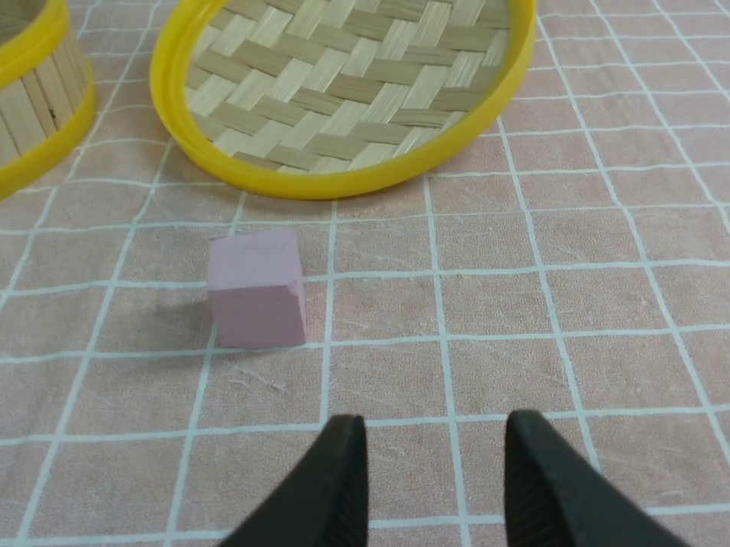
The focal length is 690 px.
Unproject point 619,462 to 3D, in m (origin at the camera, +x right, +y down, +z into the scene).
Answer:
(0.090, 0.067, 0.239)

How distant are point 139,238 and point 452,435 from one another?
18.8 cm

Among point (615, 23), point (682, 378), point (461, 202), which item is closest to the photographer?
point (682, 378)

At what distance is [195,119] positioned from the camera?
0.41m

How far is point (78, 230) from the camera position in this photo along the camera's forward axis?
35.6 cm

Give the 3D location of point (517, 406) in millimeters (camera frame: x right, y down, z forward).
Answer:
(58, 51, 259)

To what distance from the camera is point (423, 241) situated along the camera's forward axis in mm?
332

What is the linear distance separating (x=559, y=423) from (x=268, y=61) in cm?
28.8

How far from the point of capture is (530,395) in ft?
0.86

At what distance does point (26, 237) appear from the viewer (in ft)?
1.16

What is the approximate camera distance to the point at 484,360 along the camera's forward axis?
0.908 ft

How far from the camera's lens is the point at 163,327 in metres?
0.30

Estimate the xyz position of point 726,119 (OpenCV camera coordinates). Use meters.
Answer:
(0.213, -0.091, 0.399)

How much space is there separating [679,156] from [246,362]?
0.853 feet

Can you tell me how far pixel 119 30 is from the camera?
1.749ft

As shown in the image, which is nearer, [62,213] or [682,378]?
[682,378]

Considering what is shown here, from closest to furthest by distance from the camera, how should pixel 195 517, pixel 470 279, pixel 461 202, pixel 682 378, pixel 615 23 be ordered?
pixel 195 517 → pixel 682 378 → pixel 470 279 → pixel 461 202 → pixel 615 23

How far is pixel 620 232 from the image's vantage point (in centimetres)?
33.1

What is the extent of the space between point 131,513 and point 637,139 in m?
0.32

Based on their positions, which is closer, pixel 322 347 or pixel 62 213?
pixel 322 347

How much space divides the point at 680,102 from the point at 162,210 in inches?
12.22

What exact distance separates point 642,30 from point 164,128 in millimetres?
338

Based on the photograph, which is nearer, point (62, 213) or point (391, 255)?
point (391, 255)
